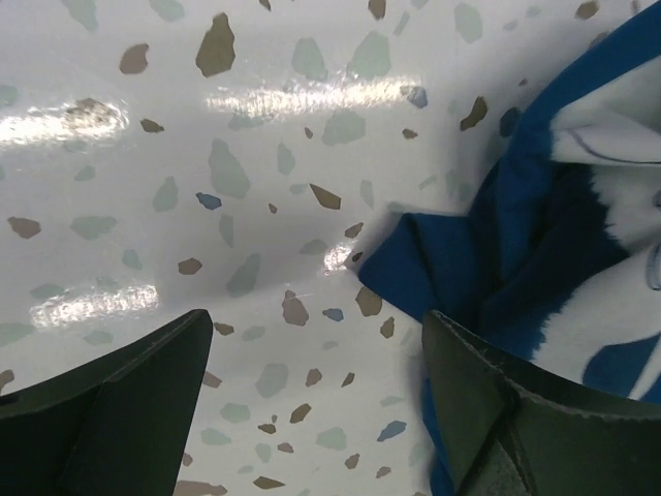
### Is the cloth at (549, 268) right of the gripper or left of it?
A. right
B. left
A

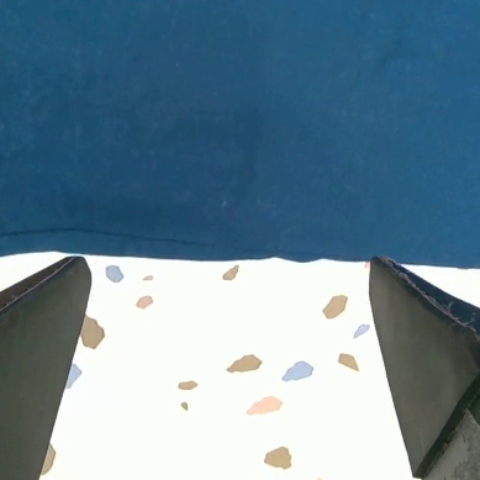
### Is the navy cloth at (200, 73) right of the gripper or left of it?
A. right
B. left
B

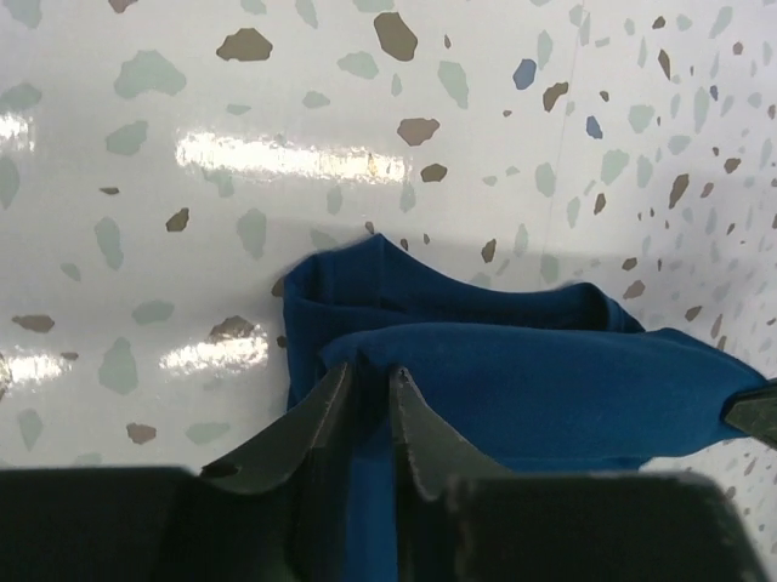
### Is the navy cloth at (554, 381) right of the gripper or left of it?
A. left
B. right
B

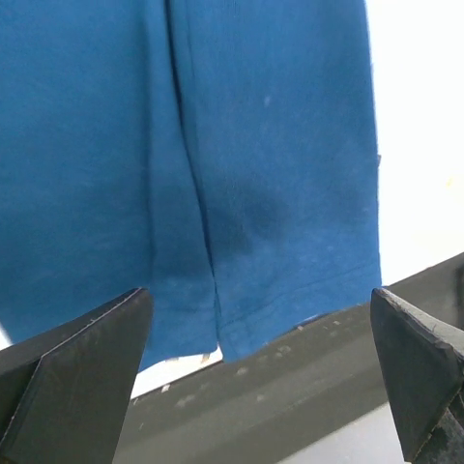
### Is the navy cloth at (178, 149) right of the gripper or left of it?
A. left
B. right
A

